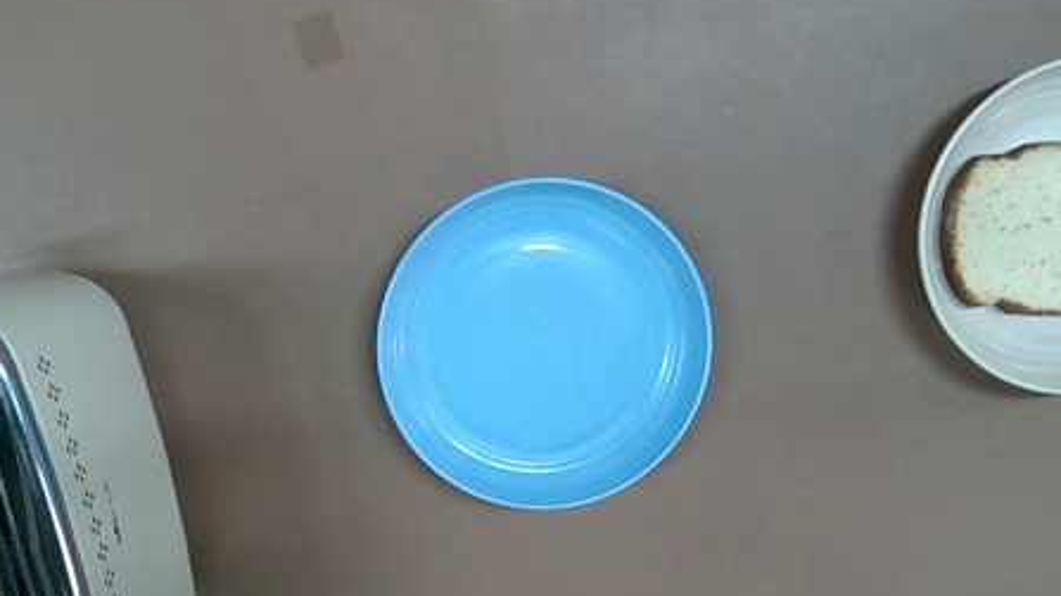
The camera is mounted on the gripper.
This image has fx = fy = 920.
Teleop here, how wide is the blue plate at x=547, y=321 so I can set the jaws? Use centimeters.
19.9 cm

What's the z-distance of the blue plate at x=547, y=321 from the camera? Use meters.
0.559 m

